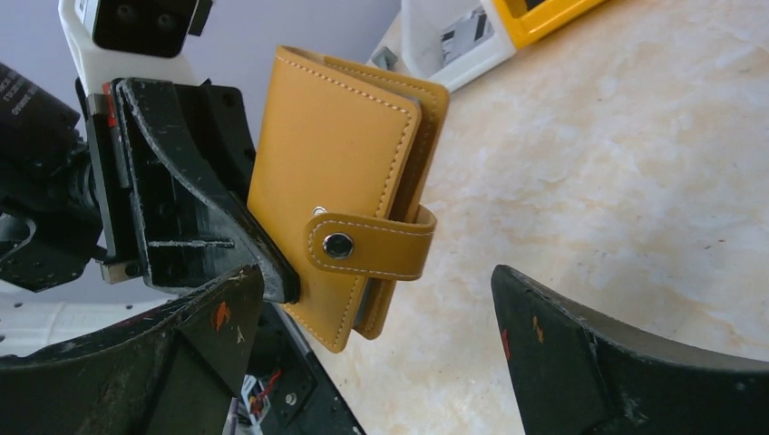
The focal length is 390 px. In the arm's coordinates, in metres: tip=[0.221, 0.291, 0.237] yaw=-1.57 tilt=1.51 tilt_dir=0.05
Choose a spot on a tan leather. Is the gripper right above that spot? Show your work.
Tan leather: pixel (354, 117)
Spot straight below the gripper: (374, 274)
Offset right in the picture ≈ 0.025 m (measured in the arm's xy plane; from this camera angle, the point appears left of the landing spot)
Offset up in the picture ≈ 0.034 m
Picture right, in the arm's axes = (cos(yaw), sin(yaw)) = (cos(-1.57), sin(-1.57)) = (0.001, -1.000)
Picture up, in the arm's axes = (-sin(yaw), cos(yaw)) = (1.000, 0.001)
Move = offset right · picture right + offset up · picture up = 0.025 · (0.001, -1.000) + 0.034 · (1.000, 0.001) = (0.034, -0.025) m
New position = tip + move = (0.221, 0.291) + (0.034, -0.025) = (0.255, 0.266) m
Distance to move = √(0.034² + (-0.025)²) = 0.042 m
Lined up (within 0.02 m)? 0.042 ≥ 0.02, so no
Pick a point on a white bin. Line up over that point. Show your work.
White bin: pixel (476, 61)
Spot straight below the gripper: (374, 274)
Offset right in the picture ≈ 0.005 m
Offset up in the picture ≈ 0.343 m
Picture right, in the arm's axes = (cos(yaw), sin(yaw)) = (cos(-1.57), sin(-1.57)) = (0.001, -1.000)
Picture up, in the arm's axes = (-sin(yaw), cos(yaw)) = (1.000, 0.001)
Move = offset right · picture right + offset up · picture up = 0.005 · (0.001, -1.000) + 0.343 · (1.000, 0.001) = (0.343, -0.005) m
New position = tip + move = (0.221, 0.291) + (0.343, -0.005) = (0.564, 0.286) m
Distance to move = √(0.343² + (-0.005)²) = 0.343 m
Lined up before moving (within 0.02 m)? 0.343 ≥ 0.02, so no
